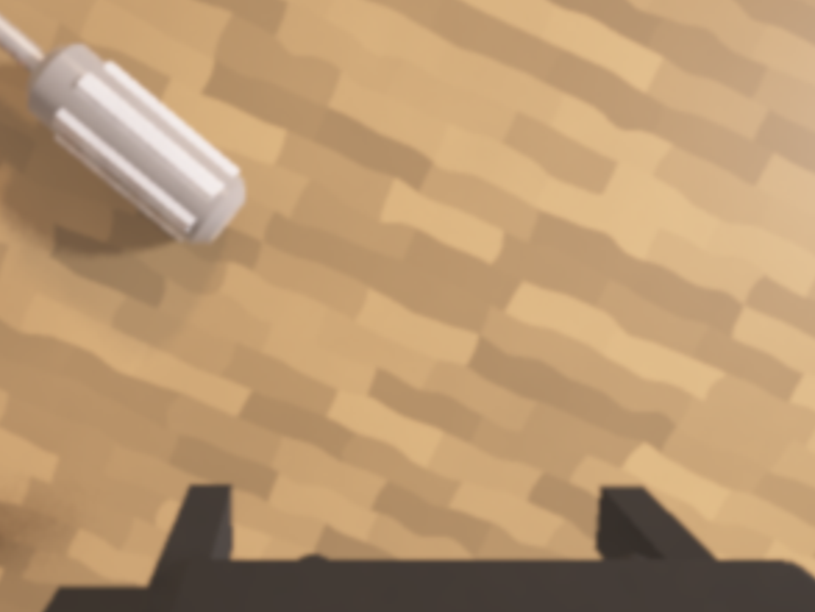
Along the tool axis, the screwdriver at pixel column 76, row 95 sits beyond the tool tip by 0.041 meters.
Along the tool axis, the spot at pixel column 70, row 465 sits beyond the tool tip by 0.056 meters.
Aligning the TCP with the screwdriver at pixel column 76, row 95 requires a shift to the left.
